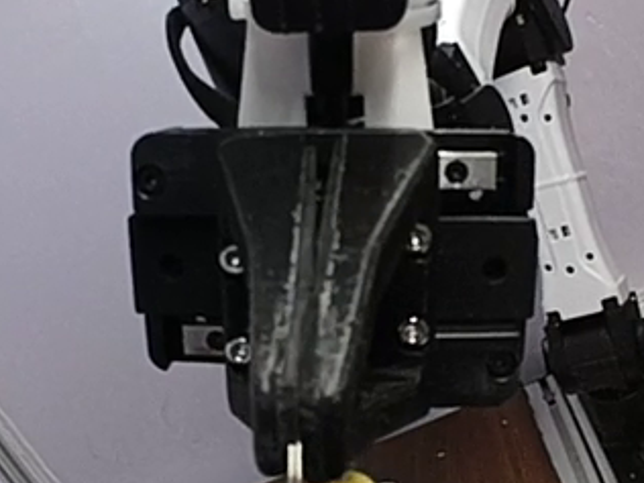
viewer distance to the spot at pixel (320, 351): 93 mm
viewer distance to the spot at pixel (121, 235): 762 mm
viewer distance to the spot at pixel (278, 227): 119 mm
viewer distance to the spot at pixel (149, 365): 818 mm
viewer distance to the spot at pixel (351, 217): 120 mm
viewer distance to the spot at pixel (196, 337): 182 mm
